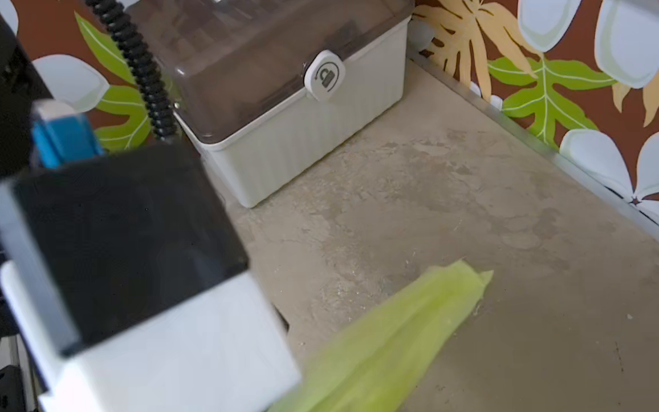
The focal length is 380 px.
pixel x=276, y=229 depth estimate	21.0 inches
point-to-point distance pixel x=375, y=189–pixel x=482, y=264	6.8 inches
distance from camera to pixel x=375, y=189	21.7 inches
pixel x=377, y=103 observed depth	23.7 inches
